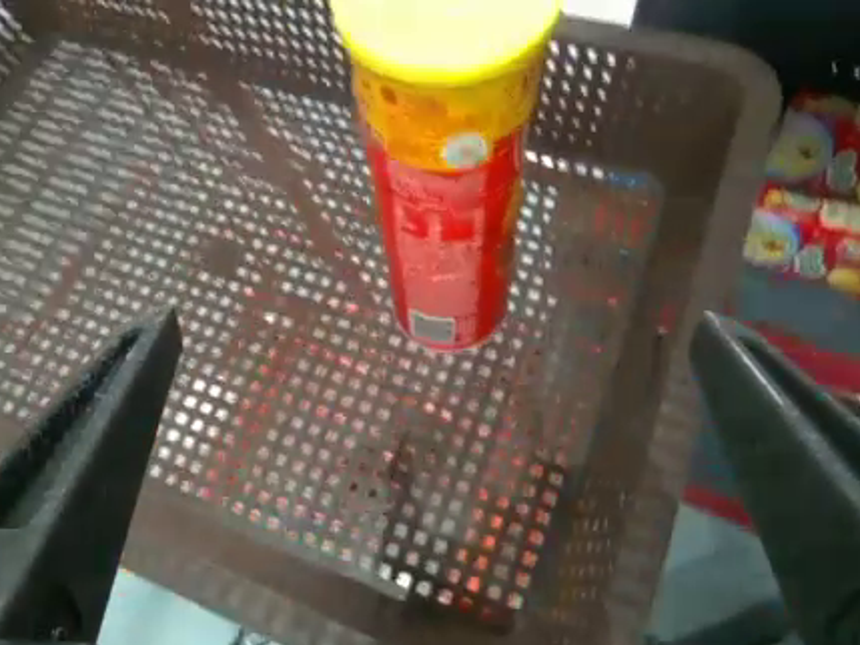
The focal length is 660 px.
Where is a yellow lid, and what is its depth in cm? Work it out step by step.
Location: (425, 41)
Edges: (345, 43), (542, 43)
Span in pixels = 542 - 345 = 197 px
Actual span ≈ 5.5 cm
Depth = focal length * actual span / span in pixels = 660 * 5.5 / 197 = 18.4 cm
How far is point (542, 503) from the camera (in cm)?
33.4
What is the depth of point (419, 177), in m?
0.23
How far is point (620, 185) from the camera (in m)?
0.40
